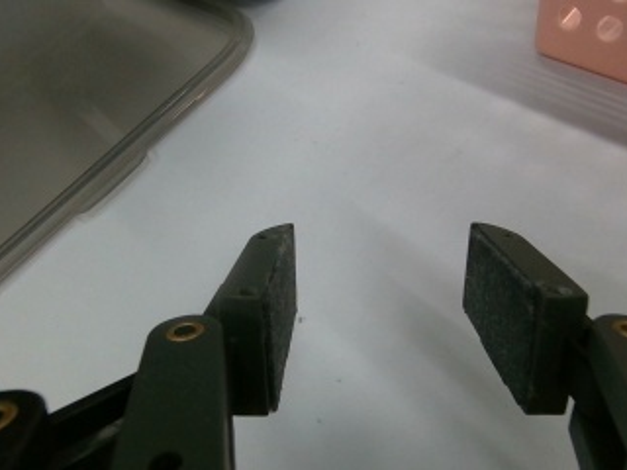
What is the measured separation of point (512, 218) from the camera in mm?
144

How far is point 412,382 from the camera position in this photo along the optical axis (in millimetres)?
128

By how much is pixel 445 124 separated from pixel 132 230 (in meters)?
0.142

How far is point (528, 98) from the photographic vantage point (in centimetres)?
16.7

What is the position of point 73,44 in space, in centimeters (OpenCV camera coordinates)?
(-15.2, -12.2, 28.3)

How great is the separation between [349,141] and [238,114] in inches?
2.45

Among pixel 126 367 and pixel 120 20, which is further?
pixel 120 20

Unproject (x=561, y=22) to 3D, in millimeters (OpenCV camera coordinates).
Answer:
(95, -82, 155)

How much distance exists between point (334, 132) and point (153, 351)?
0.465 ft

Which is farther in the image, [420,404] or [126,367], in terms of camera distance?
[126,367]

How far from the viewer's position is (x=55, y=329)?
177mm

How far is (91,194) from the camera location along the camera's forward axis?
206 millimetres

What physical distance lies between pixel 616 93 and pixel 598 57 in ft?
0.051

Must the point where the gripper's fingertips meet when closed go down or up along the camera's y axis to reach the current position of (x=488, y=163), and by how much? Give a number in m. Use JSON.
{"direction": "up", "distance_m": 0.034}

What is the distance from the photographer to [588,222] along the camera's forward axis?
13.5 cm

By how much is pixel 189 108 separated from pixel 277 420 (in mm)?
158

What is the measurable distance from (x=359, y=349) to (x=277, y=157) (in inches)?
3.68

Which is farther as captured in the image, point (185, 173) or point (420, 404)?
point (185, 173)

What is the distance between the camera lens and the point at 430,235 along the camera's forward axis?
150 mm

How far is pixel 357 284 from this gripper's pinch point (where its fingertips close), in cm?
3.9

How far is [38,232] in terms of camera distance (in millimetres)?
203

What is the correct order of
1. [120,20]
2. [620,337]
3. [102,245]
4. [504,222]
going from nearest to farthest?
[620,337], [504,222], [102,245], [120,20]

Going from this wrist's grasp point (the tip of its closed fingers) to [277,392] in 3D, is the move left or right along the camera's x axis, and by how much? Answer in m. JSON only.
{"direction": "left", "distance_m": 0.024}

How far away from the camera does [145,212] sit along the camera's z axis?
19.5 cm

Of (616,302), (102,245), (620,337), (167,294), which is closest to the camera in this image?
(620,337)

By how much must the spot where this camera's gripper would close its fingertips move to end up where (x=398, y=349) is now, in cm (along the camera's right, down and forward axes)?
(0.9, 3.0, 2.2)

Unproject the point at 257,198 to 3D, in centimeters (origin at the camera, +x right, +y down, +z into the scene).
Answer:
(-2.3, -1.5, 18.1)
